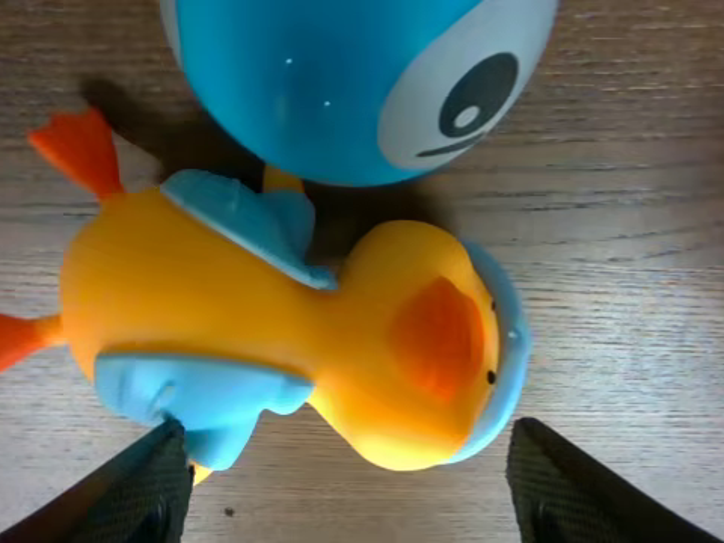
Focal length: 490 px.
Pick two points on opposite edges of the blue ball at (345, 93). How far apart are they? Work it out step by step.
Physical size ≈ 4.7 cm
Opposite edges: (196, 93), (519, 93)
Size in the image = 519 − 196 = 323 px
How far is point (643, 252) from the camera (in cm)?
13.5
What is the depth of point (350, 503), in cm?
18.6
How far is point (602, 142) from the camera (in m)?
0.121
